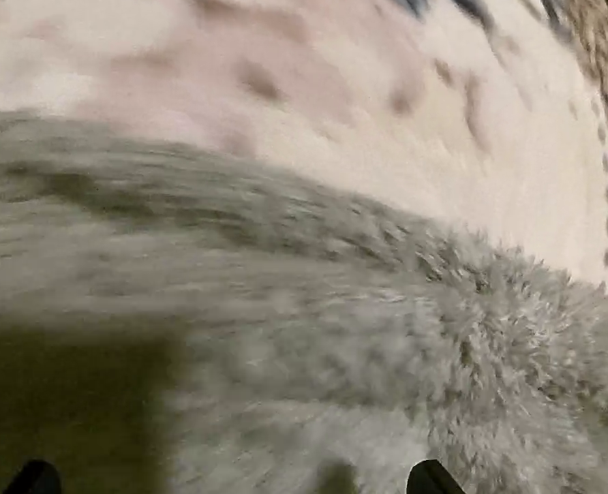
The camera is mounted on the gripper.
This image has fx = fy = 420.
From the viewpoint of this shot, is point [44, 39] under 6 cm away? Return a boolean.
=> False
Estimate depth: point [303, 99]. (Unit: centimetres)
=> 16.9 cm
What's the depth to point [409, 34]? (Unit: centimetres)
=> 20.2 cm
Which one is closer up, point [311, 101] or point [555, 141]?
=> Point [311, 101]
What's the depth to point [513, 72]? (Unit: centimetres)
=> 24.2 cm
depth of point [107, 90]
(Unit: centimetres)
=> 13.2 cm
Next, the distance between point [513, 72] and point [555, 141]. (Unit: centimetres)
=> 5.3 cm
